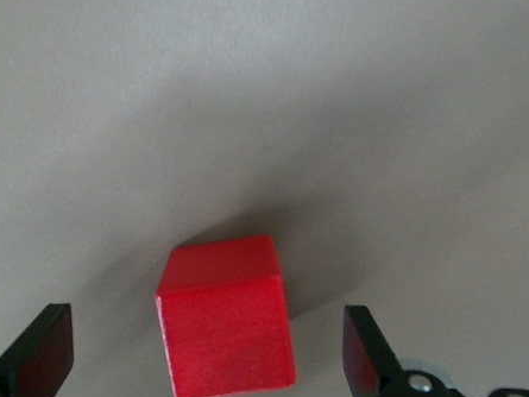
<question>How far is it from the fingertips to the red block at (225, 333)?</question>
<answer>1.0 cm</answer>
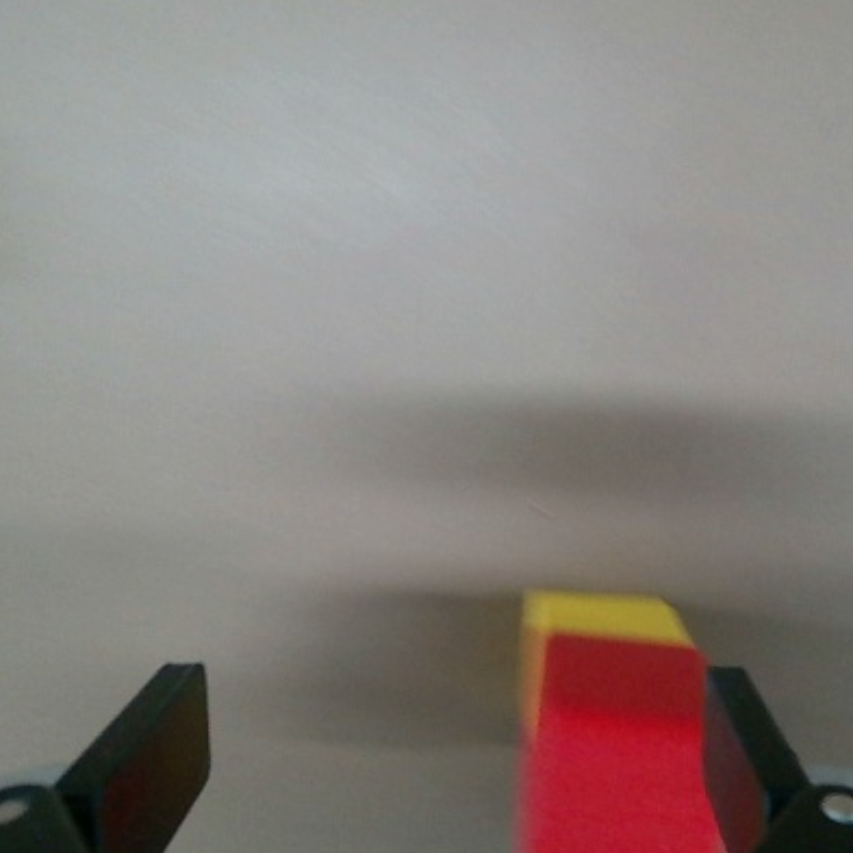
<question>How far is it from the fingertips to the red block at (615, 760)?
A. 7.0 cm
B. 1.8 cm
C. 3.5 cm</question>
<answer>A. 7.0 cm</answer>
